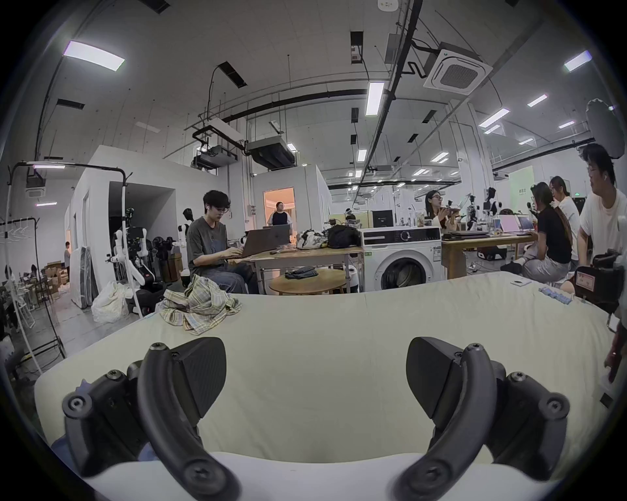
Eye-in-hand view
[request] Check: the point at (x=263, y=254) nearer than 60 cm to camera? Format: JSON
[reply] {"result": false}
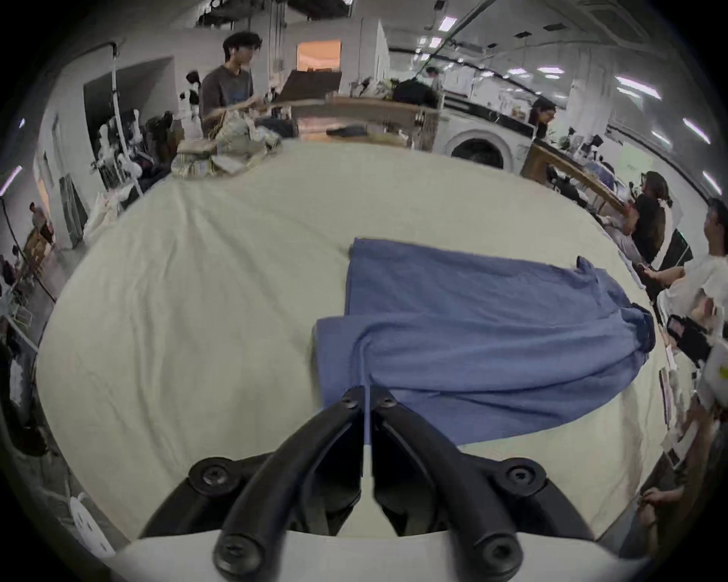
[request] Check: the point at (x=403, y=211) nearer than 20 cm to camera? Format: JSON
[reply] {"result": false}
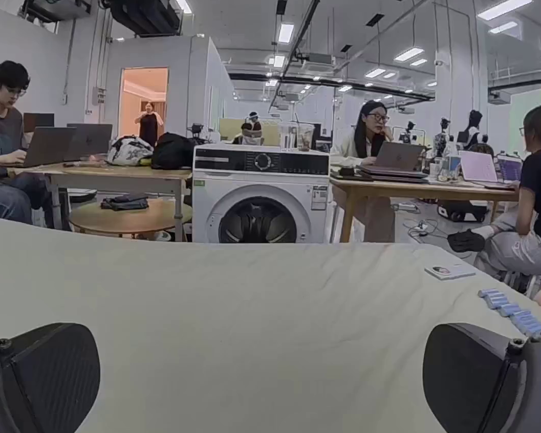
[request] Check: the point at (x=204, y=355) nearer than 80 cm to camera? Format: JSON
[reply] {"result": true}
